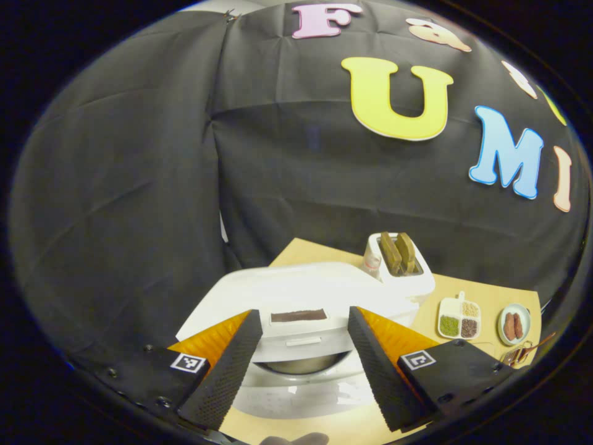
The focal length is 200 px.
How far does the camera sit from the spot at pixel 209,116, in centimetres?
50.8 centimetres
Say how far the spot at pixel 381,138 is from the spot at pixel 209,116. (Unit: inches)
20.5 inches
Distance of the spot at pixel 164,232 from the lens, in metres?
0.486 metres
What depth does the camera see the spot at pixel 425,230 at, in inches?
16.5 inches
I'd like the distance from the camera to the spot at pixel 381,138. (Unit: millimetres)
372 millimetres
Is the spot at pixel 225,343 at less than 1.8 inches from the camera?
Nope
